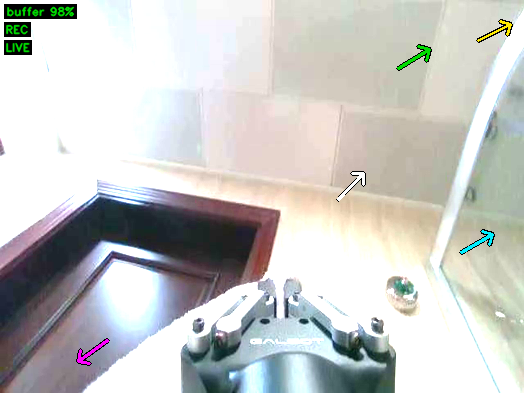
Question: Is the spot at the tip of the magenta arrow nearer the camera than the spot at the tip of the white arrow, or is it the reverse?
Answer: Pretty sure it's the spot at the tip of the magenta arrow.

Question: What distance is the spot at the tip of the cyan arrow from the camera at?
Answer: Its depth is about 66.6 cm.

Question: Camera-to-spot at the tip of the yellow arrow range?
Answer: Estimated at 88.2 cm.

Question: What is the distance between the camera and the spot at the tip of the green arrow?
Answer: I'd estimate 95.7 cm.

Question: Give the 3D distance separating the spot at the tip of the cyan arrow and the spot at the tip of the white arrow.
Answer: That's roughly 54.0 cm.

